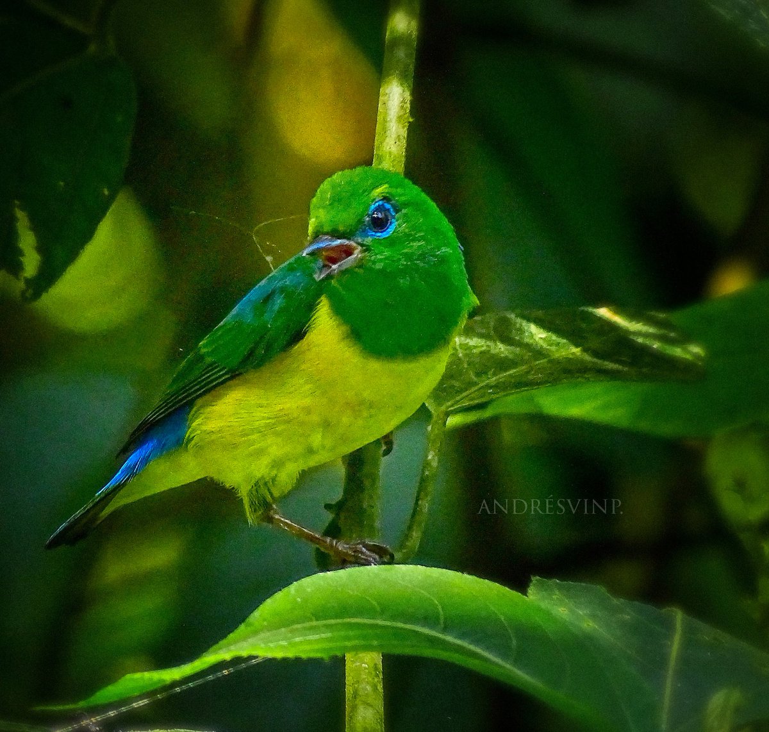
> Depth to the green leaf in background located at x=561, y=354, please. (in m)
0.250 m.
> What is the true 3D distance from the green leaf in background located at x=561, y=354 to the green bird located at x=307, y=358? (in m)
0.053 m.
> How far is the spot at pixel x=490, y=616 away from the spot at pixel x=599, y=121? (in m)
0.118 m.
